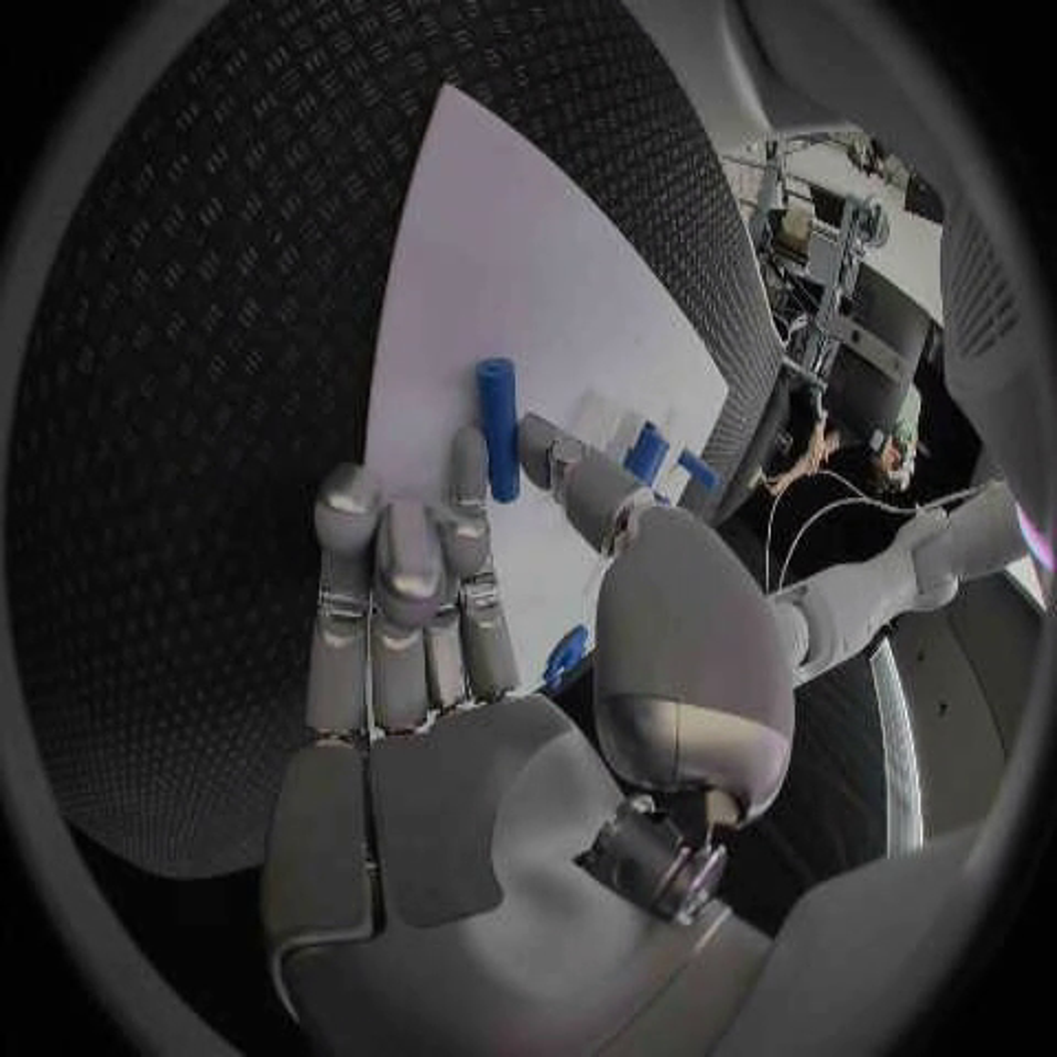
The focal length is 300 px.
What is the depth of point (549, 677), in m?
0.358
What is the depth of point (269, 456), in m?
0.079
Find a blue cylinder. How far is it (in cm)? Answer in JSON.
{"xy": [496, 390], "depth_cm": 10.6}
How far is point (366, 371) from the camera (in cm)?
8.8
